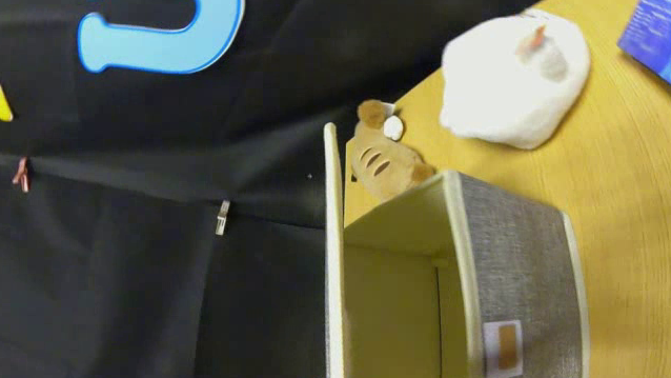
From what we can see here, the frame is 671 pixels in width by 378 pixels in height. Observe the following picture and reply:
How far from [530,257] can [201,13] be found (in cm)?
58.8

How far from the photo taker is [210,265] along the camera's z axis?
3.008ft

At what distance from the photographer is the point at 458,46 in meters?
0.302

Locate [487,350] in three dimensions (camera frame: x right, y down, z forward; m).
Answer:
(0.082, 0.095, 0.152)

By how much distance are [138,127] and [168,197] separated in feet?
0.927

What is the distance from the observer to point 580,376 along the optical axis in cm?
19.5

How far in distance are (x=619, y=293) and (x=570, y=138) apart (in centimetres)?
18.9

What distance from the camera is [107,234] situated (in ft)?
2.795

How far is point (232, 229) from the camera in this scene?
98.1cm

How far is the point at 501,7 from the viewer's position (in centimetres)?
43.2

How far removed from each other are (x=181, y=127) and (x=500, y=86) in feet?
2.402

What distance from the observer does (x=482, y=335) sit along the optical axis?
15.5 cm

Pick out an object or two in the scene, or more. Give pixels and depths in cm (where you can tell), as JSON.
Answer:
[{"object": "small brown plush toy", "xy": [384, 158], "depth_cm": 53.4}, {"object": "grey fabric box", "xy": [519, 304], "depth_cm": 18.3}, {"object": "white plush toy", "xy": [515, 78], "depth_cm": 25.9}, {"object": "wooden table", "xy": [646, 199]}, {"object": "black cloth wall", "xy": [100, 295], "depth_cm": 77.4}]

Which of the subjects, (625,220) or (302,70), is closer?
(625,220)

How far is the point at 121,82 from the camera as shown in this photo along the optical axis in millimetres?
597

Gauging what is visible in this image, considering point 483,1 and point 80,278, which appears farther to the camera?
point 80,278

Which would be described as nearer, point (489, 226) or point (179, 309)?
point (489, 226)

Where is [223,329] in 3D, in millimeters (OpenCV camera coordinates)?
(-318, 435, 850)
